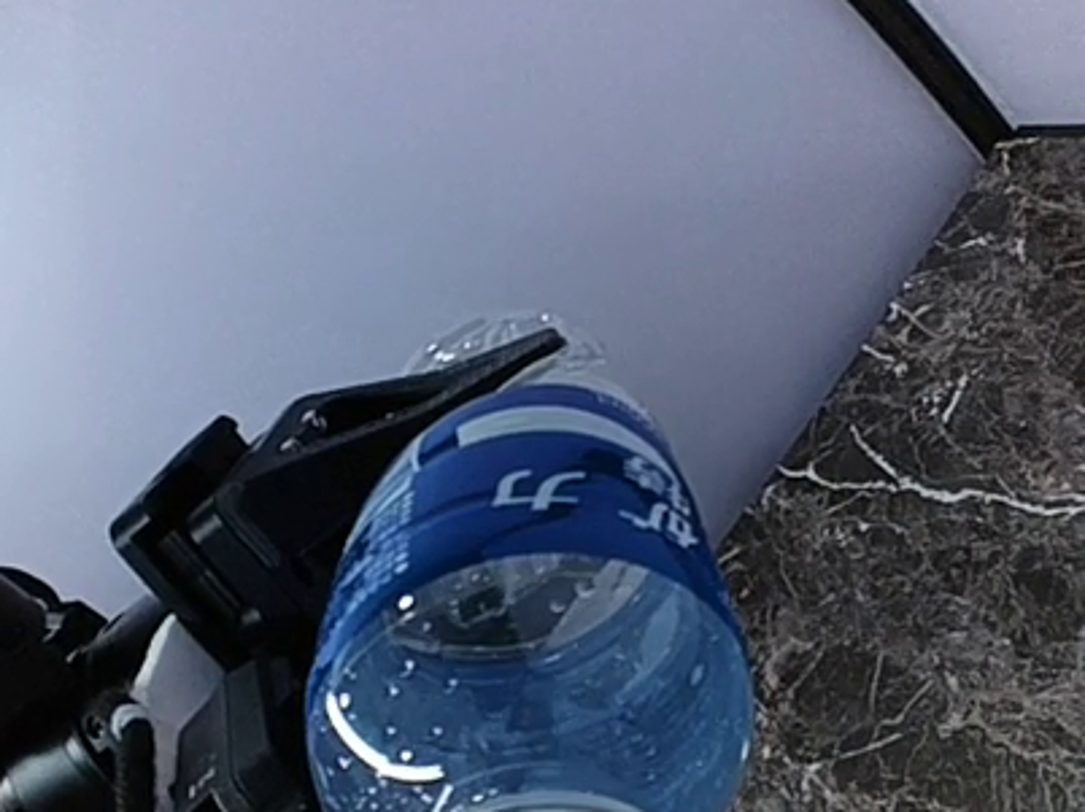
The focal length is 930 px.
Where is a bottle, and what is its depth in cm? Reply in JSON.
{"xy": [533, 673], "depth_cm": 10.7}
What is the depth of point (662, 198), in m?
0.67
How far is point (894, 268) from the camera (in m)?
0.75
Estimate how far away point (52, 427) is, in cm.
58.9
